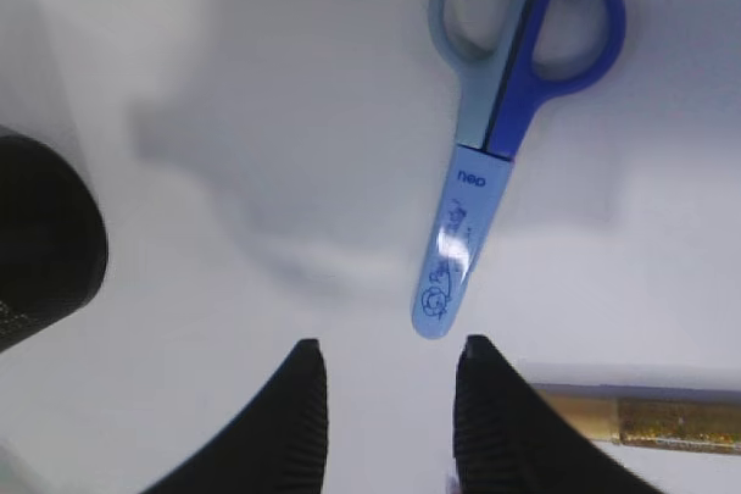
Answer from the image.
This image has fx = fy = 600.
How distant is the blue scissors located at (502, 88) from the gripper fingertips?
89 millimeters
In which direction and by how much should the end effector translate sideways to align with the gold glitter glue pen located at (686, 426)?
Right by 89 millimeters
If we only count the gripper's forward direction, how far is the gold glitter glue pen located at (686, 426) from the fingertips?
36 millimeters
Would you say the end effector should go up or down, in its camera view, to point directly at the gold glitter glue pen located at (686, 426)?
Down
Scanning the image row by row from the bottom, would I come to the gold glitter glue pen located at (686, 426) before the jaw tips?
Yes
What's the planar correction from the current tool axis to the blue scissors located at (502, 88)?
Right by 35 millimeters, up by 39 millimeters
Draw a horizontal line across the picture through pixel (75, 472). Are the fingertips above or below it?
Above
